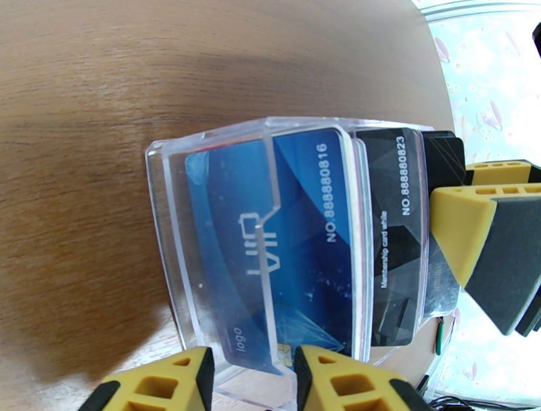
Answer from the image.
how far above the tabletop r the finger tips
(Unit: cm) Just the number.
3.1
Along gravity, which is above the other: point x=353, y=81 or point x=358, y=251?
point x=358, y=251
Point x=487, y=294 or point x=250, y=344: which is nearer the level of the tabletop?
point x=250, y=344
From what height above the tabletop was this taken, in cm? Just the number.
9.8
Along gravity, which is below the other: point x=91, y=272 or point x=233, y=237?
point x=91, y=272
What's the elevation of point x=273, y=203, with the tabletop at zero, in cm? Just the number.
4.0
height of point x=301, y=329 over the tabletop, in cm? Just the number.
4.2
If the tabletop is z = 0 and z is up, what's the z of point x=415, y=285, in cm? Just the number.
6.5
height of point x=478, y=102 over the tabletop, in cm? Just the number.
5.9
